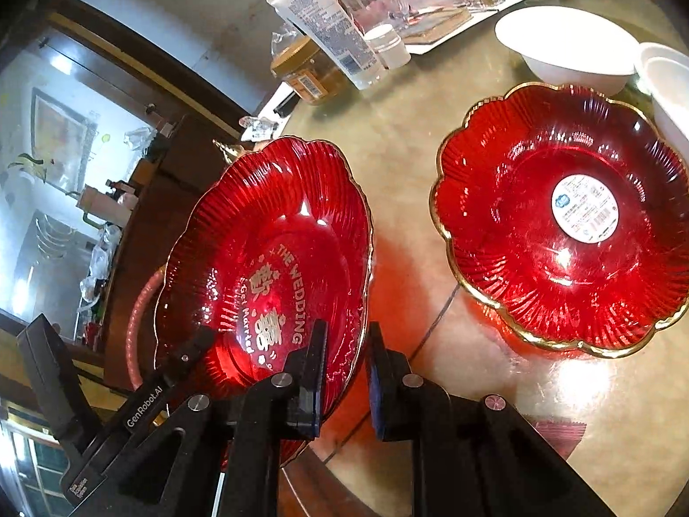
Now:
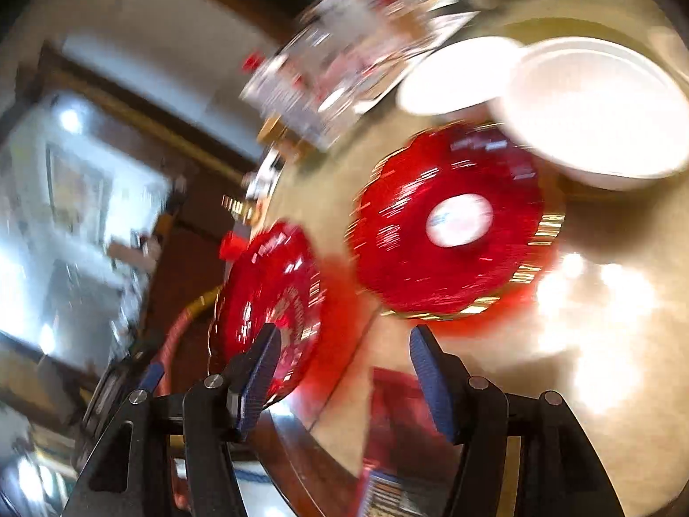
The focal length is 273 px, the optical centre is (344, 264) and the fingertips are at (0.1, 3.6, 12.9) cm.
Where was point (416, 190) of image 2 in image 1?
[526, 153]
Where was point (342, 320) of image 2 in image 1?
[385, 318]
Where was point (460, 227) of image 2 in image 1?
[590, 219]
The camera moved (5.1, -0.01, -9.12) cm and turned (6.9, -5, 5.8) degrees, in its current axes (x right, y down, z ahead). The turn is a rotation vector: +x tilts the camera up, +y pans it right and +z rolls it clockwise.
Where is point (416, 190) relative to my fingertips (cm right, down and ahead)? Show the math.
In image 1: (526, 153)
Lens distortion: too large to triangulate
Estimated depth ≈ 21.0 cm
Right of the camera ≈ 5.9 cm
Down from the camera ≈ -6.0 cm
Offset = (right, down, depth) - fingertips = (5.9, -6.0, 21.0) - (0.1, 3.6, 12.9) = (5.8, -9.6, 8.1) cm
If I closed now, would that point be between the fingertips? no
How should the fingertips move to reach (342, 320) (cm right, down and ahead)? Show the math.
In image 1: (385, 318)
Lens distortion: small
Without the rotation = (385, 318) rotated by (-6.9, 5, -5.8) degrees = (419, 349)
Shift in x = 419 - 342 = 77 px
Pixels from centre = 419 - 344 = 75 px
Depth = (focal length × move right - pixels from centre × move ahead) / shift = (273 × 5.1 - 75 × (-9.12)) / 77 = (1392.3 - (-684)) / 77 = 2076.3 / 77 = 27.0 cm
Right of the camera = (x - centre x) × depth / focal length = (342 - 344) × 27.0 / 273 = -0.2 cm
Down from the camera = (y - centre y) × depth / focal length = (320 - 264) × 27.0 / 273 = 5.5 cm
Offset = (right, down, depth) - fingertips = (-0.2, 5.5, 27.0) - (0.1, 3.6, 12.9) = (-0.3, 1.9, 14.1) cm
If I closed now, would that point be between the fingertips? no
